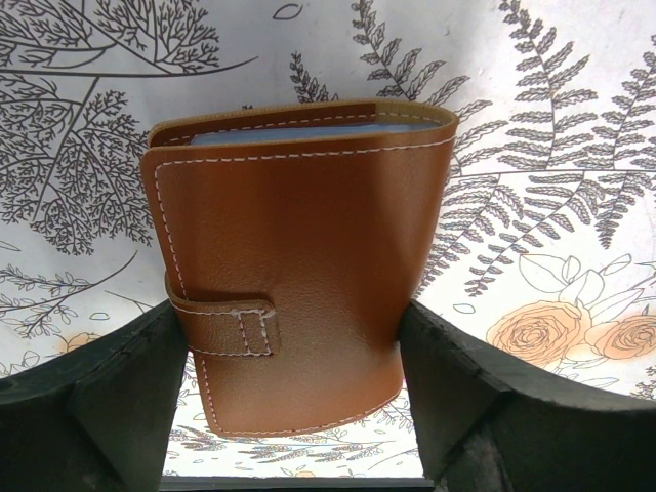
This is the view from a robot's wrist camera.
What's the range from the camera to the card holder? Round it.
10cm
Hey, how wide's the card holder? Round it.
7cm
